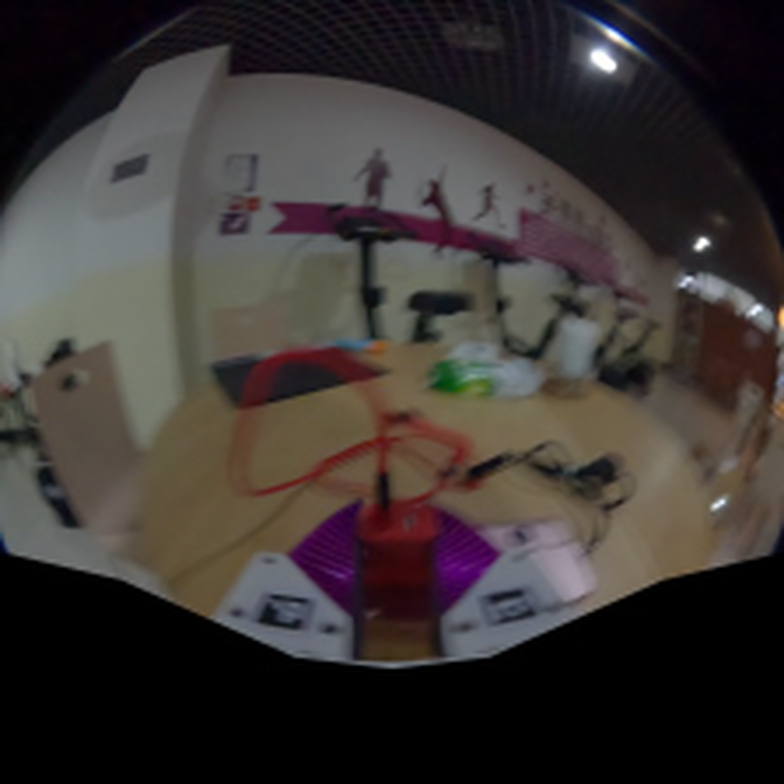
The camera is 19.0 cm above the work surface.
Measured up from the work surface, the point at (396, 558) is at 5.5 cm.
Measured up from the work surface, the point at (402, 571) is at 4.5 cm.
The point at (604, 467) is 3.2 cm above the work surface.
